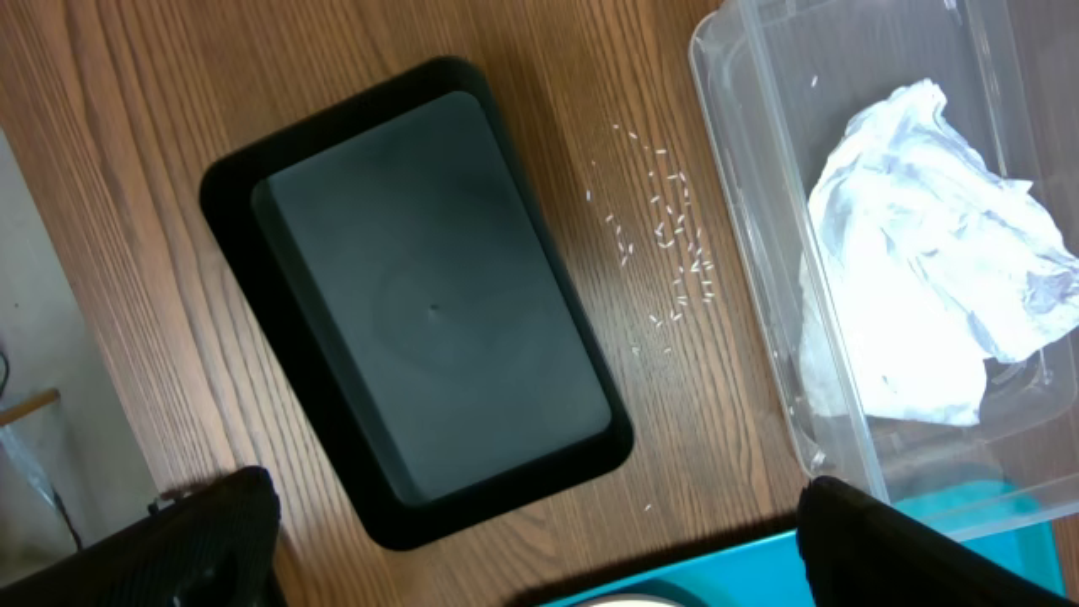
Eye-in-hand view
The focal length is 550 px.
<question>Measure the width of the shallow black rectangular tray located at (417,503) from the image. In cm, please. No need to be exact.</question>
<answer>19 centimeters</answer>
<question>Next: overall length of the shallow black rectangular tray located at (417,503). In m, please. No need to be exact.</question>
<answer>0.29 meters</answer>
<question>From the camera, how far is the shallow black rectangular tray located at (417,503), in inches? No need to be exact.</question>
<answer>15 inches</answer>
